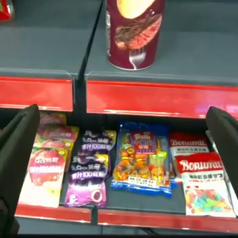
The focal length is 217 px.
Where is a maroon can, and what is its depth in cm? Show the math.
Pixel: (135, 33)
Opposite edges: (106, 34), (159, 34)
Size in the image = 159 - 106 = 53 px
True size ~ 6.1 cm
Depth = focal length * true size / size in the image = 217 * 6.1 / 53 = 25.0 cm
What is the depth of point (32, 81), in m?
0.27
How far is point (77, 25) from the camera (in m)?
0.37
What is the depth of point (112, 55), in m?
0.27
